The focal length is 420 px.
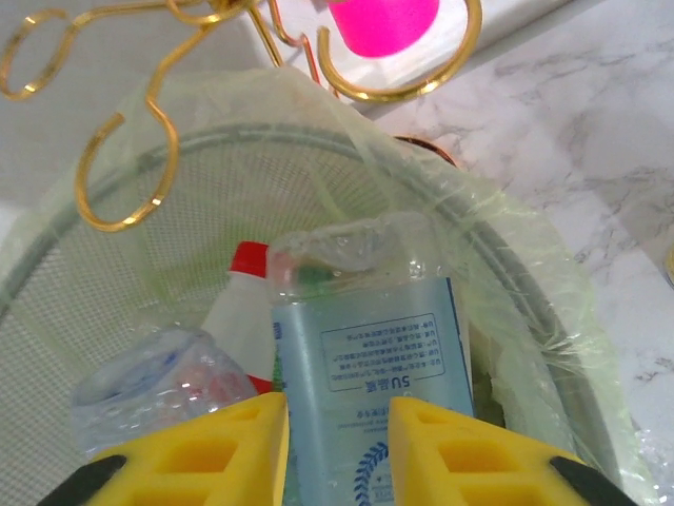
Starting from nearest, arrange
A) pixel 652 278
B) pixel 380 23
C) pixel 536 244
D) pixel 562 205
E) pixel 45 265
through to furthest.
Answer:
pixel 536 244 → pixel 45 265 → pixel 380 23 → pixel 652 278 → pixel 562 205

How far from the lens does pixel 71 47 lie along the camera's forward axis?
329 millimetres

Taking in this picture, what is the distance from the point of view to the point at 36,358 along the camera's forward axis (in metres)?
0.211

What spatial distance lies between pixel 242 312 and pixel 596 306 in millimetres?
307

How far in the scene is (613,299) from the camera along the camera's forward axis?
0.346 metres

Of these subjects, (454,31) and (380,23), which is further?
(454,31)

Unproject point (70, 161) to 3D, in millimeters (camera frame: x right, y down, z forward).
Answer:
(-280, -99, 431)

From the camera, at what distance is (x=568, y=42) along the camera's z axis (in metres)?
0.423

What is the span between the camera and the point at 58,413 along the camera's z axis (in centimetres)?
21.9

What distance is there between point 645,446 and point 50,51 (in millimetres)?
555

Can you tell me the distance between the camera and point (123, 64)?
0.356 metres

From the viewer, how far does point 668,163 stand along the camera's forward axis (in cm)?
36.0

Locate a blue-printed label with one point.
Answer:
(363, 348)

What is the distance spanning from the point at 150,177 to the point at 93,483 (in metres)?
0.164

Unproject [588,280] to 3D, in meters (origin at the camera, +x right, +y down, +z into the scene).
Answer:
(0.218, 0.021, 0.357)

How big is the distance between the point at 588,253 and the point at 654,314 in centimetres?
6.8

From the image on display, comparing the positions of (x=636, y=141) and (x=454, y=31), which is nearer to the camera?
(x=636, y=141)

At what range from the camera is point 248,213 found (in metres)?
0.229
